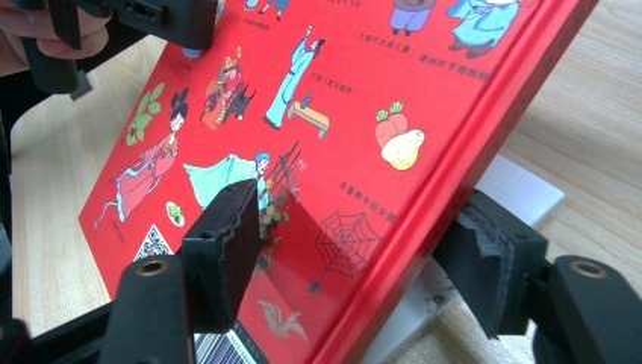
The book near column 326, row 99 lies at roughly 9.5 centimeters from the camera.
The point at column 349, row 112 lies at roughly 8.9 centimeters from the camera.
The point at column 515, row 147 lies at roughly 15.1 centimeters from the camera.
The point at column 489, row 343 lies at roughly 11.3 centimeters from the camera.
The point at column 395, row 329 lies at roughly 11.4 centimeters from the camera.
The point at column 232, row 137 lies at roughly 12.3 centimeters from the camera.
